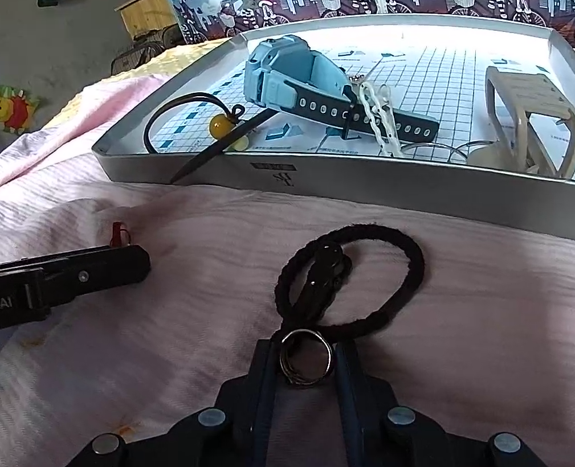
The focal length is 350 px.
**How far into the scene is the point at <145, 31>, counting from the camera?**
134.4 centimetres

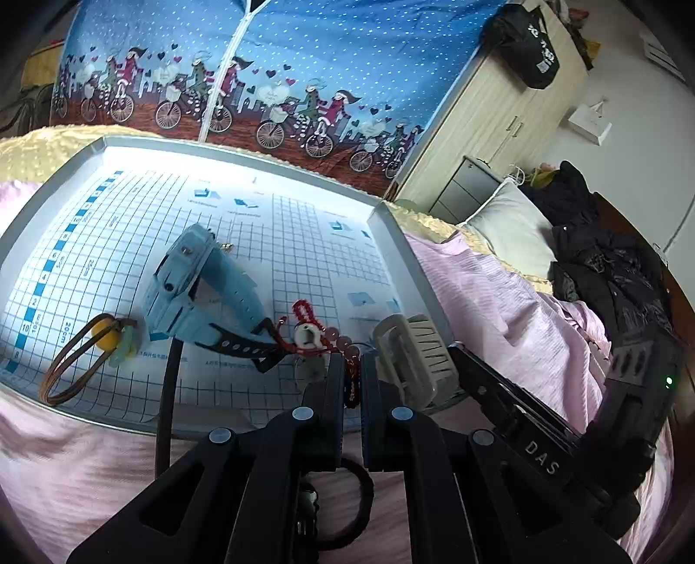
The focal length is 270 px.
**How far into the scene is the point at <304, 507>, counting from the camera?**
10.0 centimetres

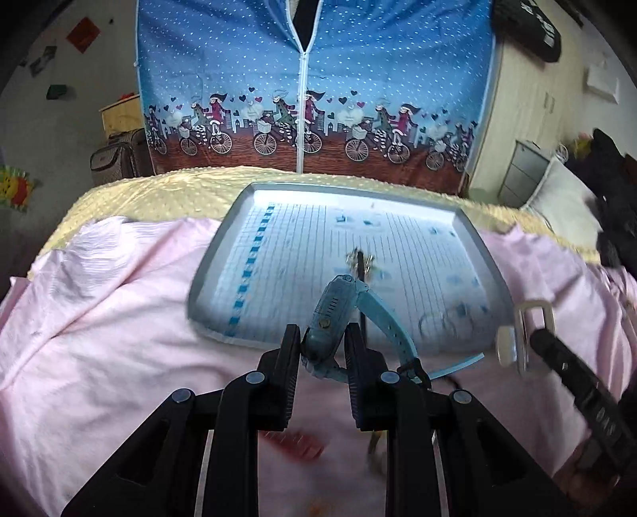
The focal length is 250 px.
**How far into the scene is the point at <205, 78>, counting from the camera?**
65.2 centimetres

